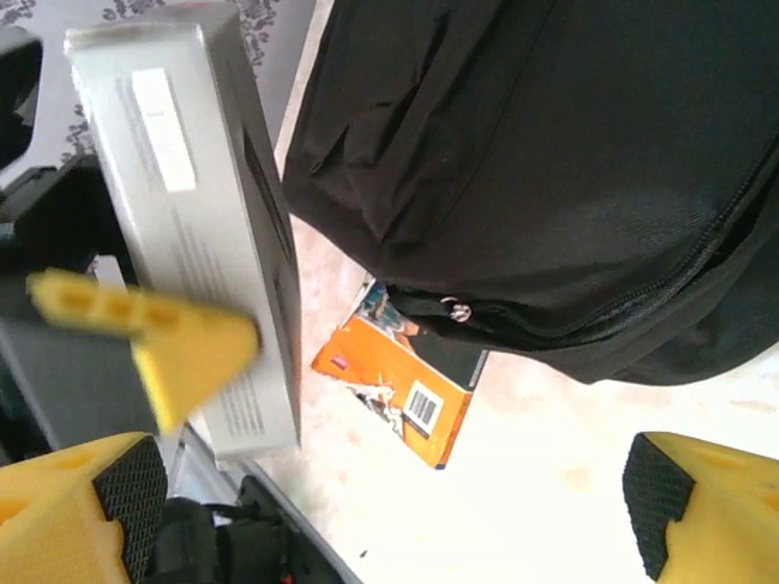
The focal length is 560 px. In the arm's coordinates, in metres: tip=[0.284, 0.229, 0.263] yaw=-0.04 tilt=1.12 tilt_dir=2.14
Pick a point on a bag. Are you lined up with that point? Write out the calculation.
Bag: at (562, 175)
Spot straight below the gripper: (738, 463)
Offset right in the picture ~ -0.047 m
Offset up in the picture ~ 0.127 m
Picture right, in the arm's axes = (cos(yaw), sin(yaw)) = (cos(-0.04), sin(-0.04)) = (0.999, -0.040)
Picture up, in the arm's axes = (-sin(yaw), cos(yaw)) = (0.040, 0.999)
Move = offset right * picture right + offset up * picture up = -0.047 * (0.999, -0.040) + 0.127 * (0.040, 0.999) = (-0.042, 0.129) m
Goal = tip + move = (0.284, 0.229) + (-0.042, 0.129) = (0.242, 0.358) m
Distance to move = sqrt((-0.042)**2 + 0.129**2) = 0.136 m
Lined up (within 0.02 m)? 0.136 >= 0.02, so no
